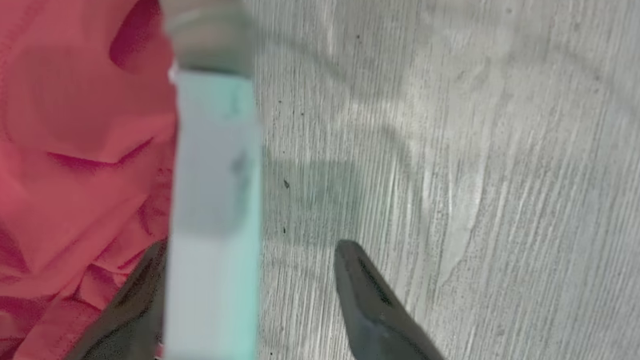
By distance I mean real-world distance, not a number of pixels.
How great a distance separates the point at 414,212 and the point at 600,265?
0.336ft

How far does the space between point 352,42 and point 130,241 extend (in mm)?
153

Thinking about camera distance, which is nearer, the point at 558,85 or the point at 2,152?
the point at 2,152

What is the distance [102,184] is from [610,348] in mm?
285

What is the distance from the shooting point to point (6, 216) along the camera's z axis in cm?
14.6

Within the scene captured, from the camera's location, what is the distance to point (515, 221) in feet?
0.766

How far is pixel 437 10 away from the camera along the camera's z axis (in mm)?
215

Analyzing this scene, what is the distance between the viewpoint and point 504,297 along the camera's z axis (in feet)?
0.785

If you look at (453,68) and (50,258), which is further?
(453,68)

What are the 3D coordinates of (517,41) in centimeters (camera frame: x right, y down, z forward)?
(9.8, -7.0, 21.8)

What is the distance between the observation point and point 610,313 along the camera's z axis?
241mm

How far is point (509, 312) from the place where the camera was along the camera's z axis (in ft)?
0.789

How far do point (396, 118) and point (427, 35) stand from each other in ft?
0.147

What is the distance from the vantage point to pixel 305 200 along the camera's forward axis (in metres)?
0.230

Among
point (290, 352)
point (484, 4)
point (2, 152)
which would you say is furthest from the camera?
point (290, 352)

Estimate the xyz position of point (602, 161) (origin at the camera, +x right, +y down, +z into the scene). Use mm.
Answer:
(145, -10, 229)

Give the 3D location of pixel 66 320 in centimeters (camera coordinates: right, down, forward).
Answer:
(-11.4, 6.4, 16.0)

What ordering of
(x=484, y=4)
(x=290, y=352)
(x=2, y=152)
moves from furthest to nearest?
(x=290, y=352) → (x=484, y=4) → (x=2, y=152)

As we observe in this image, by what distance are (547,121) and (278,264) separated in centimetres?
16.3

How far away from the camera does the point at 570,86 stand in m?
0.221

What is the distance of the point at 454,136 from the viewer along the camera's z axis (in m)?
0.227
